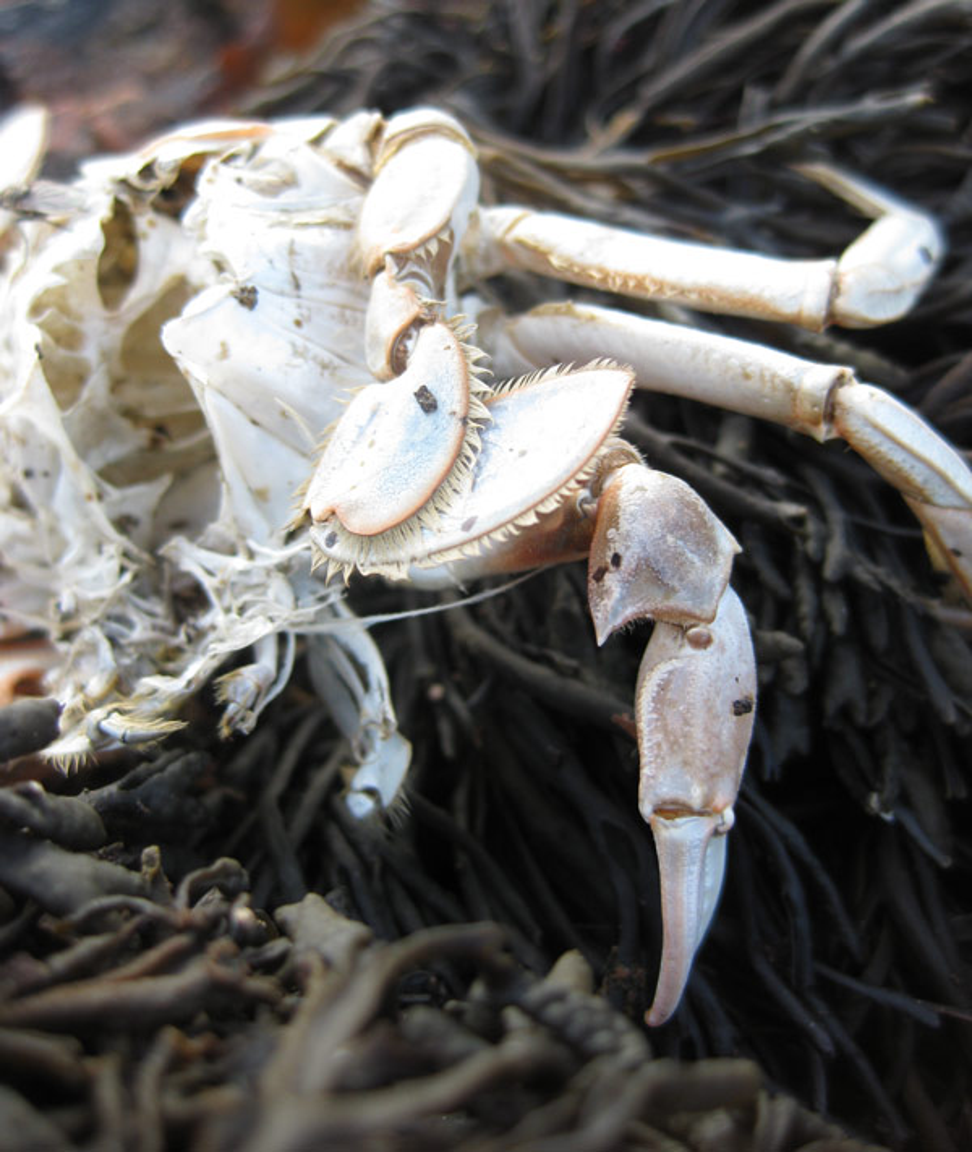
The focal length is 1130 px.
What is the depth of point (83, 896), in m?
0.073
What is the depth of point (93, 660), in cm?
9.7
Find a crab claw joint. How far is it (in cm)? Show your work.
Position in the image: (690, 773)
Edges: (661, 1023), (726, 588)
Span in pixels = √((726 − 661)² + (1023 − 588)²) = 440 px
Physical span ≈ 2.9 cm
Depth = focal length × physical span / span in pixels = 1130 × 2.9 / 440 = 7.4 cm
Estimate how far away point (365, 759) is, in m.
0.095
